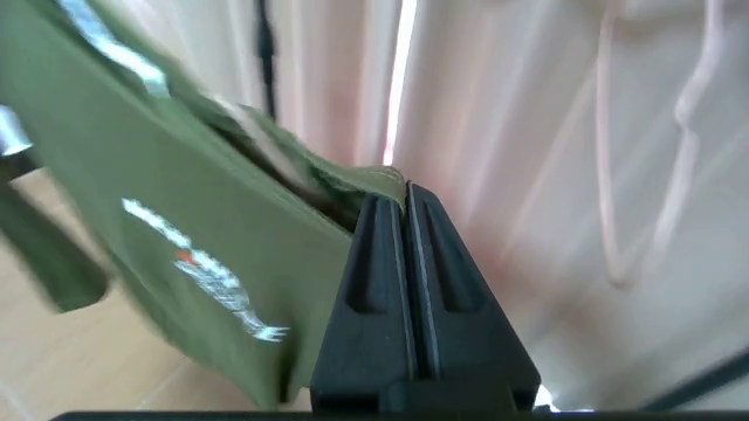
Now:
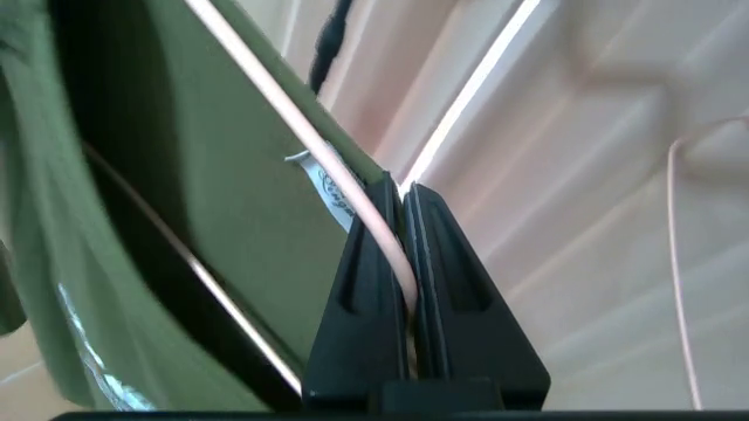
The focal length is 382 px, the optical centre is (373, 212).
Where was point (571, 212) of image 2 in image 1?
[536, 114]
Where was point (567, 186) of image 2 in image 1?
[522, 92]
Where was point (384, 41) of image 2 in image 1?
[320, 26]
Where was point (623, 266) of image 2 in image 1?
[603, 147]
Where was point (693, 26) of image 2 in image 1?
out of view
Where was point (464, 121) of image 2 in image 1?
[411, 69]
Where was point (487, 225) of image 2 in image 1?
[471, 157]
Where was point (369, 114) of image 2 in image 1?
[334, 96]
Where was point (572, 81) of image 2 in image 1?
out of view
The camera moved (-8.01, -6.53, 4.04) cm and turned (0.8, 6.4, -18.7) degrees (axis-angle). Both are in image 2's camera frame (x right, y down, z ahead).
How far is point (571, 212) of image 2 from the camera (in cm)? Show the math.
Same point in image 1: (536, 114)
Lens distortion: small
Corrected for the turn = (536, 114) rotated by (-0.8, -6.4, 18.7) degrees = (509, 172)
Parallax in x = 509 - 571 = -62 px
Pixels from centre = 509 - 373 = 136 px
Depth = (focal length × move right - pixels from centre × move ahead) / parallax = (382 × (-8.01) - 136 × 4.04) / (-62) = (-3059.82 - 549.44) / (-62) = -3609.26 / (-62) = 58.2 cm
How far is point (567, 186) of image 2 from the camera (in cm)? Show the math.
Same point in image 1: (522, 92)
Lens distortion: small
Corrected for the turn = (522, 92) rotated by (-0.8, -6.4, 18.7) degrees = (503, 147)
Parallax in x = 503 - 567 = -64 px
Pixels from centre = 503 - 373 = 130 px
Depth = (focal length × move right - pixels from centre × move ahead) / parallax = (382 × (-8.01) - 130 × 4.04) / (-64) = (-3059.82 - 525.2) / (-64) = -3585.02 / (-64) = 56.0 cm
